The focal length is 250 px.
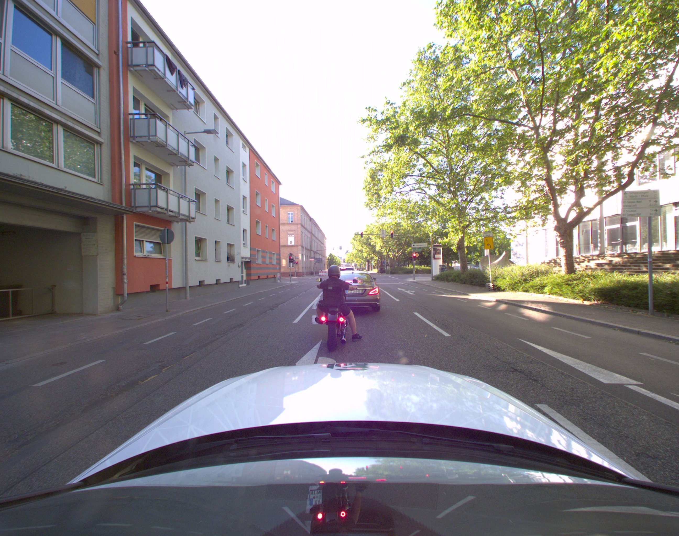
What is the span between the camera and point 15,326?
22.9ft

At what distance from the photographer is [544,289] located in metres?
11.5

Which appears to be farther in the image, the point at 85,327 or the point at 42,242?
the point at 42,242

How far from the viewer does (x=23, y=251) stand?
9076 mm

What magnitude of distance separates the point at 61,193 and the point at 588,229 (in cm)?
3841

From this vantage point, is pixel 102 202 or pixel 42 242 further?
pixel 42 242

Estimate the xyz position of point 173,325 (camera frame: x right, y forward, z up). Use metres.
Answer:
(-5.10, 7.58, -1.74)

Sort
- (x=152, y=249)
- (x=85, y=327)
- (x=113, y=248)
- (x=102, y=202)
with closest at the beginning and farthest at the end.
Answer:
(x=85, y=327)
(x=102, y=202)
(x=113, y=248)
(x=152, y=249)

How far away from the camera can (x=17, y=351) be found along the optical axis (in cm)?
521

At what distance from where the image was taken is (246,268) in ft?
73.3

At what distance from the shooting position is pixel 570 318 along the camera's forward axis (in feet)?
24.8

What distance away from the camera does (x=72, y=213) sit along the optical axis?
808 centimetres

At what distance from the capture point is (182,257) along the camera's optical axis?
42.8ft

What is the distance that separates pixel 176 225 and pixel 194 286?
3.58 m

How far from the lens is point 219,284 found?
1710 centimetres

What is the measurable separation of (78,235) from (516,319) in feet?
48.4

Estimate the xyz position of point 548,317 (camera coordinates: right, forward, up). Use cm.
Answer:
(622, 773, -153)

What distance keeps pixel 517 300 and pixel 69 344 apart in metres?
14.6

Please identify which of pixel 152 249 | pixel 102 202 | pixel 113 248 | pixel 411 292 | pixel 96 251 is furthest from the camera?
pixel 411 292

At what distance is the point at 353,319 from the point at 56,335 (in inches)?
292

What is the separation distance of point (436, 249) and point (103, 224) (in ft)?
99.9

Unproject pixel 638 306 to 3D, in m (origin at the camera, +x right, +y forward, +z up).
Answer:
(9.04, 7.80, -1.20)

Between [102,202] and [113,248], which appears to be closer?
[102,202]
